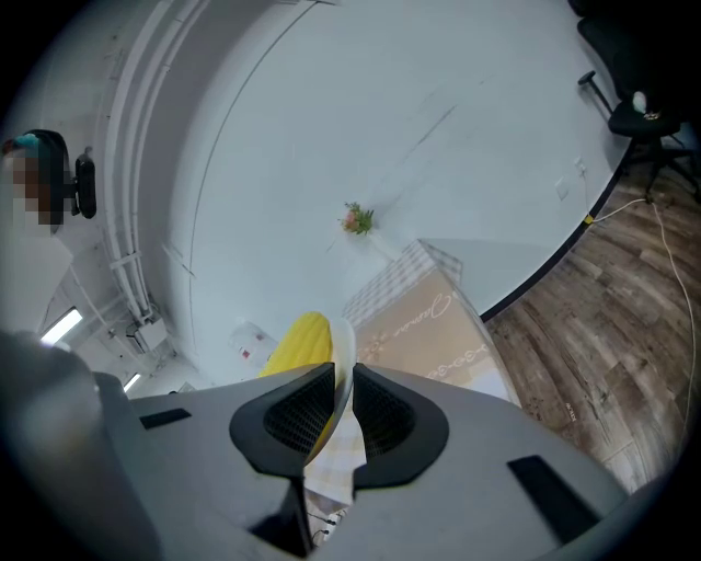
proximity winner the spot at (277, 292) vs the spot at (236, 305): the spot at (277, 292)
depth at the spot at (401, 305): 50.1 cm
distance between the spot at (277, 292) and the spot at (236, 305): 63.5 cm
the spot at (291, 161) vs the spot at (223, 380) farther: the spot at (223, 380)
direct distance the spot at (401, 305)–the spot at (223, 380): 483.8 cm
dist the spot at (291, 161) to the spot at (338, 179): 28.3 cm
